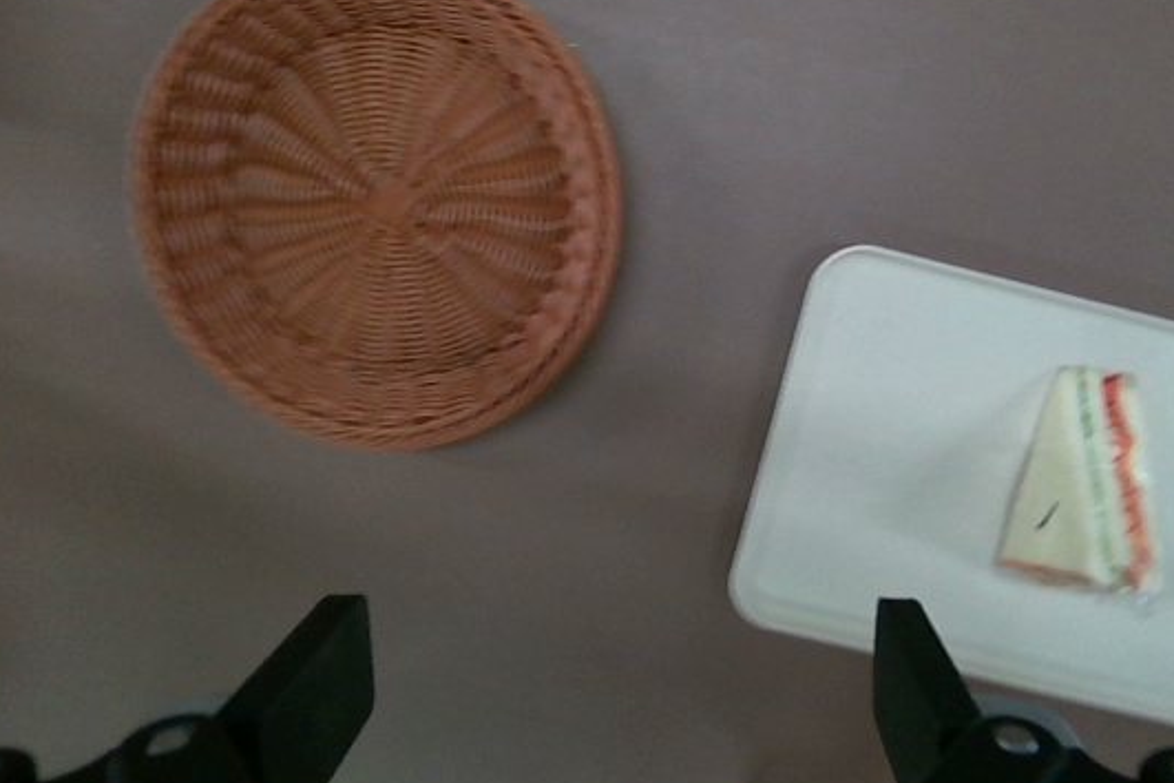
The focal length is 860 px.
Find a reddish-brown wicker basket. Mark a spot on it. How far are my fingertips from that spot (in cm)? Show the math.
Where the fingertips would meet: at (629, 607), depth ≈ 16.3 cm
Reddish-brown wicker basket: at (381, 189), depth ≈ 53.6 cm
Forward = object depth - fingertip depth = 53.6 - 16.3 = 37.3 cm
Right of the fingertips ≈ -18.3 cm
Down from the fingertips ≈ -14.2 cm
Total distance = √(forward² + right² + down²) = √(37.3² + (-18.3)² + (-14.2)²) = 43.9 cm
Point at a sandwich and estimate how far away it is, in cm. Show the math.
Position in the image: (1086, 483)
Opposite edges: (1075, 584), (1117, 371)
Apparent span = √((1117 - 1075)² + (584 - 371)²) = 217 px
Actual span ≈ 14.7 cm
Depth = focal length × actual span / apparent span = 860 × 14.7 / 217 = 58.3 cm
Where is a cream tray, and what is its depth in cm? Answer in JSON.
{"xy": [909, 432], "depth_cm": 56.4}
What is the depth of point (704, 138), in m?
0.540
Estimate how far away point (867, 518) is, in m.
0.574
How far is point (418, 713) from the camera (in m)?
0.610
